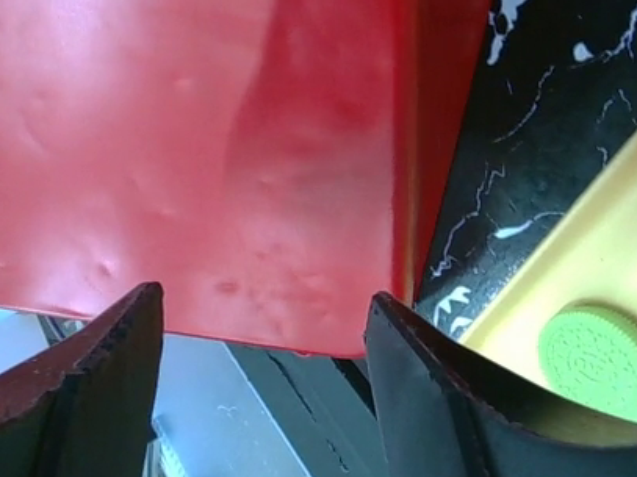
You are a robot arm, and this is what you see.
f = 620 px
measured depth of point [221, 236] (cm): 18
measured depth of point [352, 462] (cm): 40
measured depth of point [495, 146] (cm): 24
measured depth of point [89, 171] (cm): 17
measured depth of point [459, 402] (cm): 8
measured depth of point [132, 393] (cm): 12
